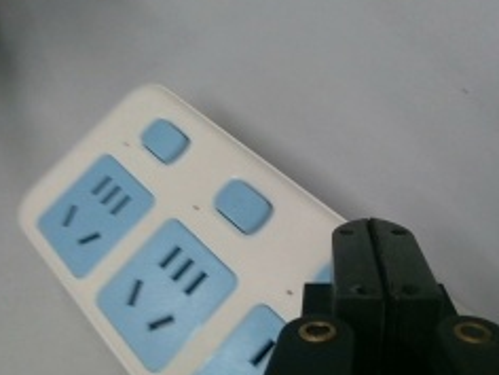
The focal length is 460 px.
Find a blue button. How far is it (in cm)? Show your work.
Position in the image: (244, 206)
Endpoints: (230, 219), (257, 192)
Span in pixels = √((257 - 230)² + (219 - 192)²) = 38 px
Physical span ≈ 1.1 cm
Depth = focal length × physical span / span in pixels = 460 × 1.1 / 38 = 13.3 cm
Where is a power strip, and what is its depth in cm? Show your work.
Position in the image: (180, 238)
Endpoints: (104, 337), (245, 149)
Span in pixels = √((245 - 104)² + (337 - 149)²) = 235 px
Physical span ≈ 6.9 cm
Depth = focal length × physical span / span in pixels = 460 × 6.9 / 235 = 13.5 cm
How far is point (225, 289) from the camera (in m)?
0.127
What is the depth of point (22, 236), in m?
0.197
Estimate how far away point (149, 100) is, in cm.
16.7
